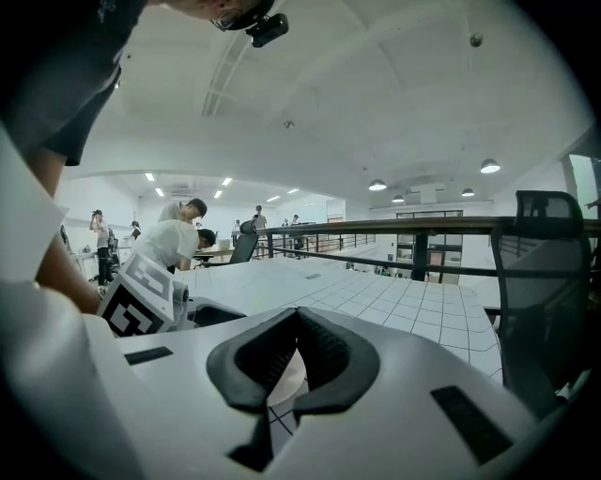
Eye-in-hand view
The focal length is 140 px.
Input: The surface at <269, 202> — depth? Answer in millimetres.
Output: 5643
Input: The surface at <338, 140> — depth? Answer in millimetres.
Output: 3272
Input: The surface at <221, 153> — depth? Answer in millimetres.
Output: 2419
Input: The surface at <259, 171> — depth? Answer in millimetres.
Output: 2984
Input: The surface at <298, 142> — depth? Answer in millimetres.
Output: 3204
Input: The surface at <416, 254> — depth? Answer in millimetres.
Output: 574
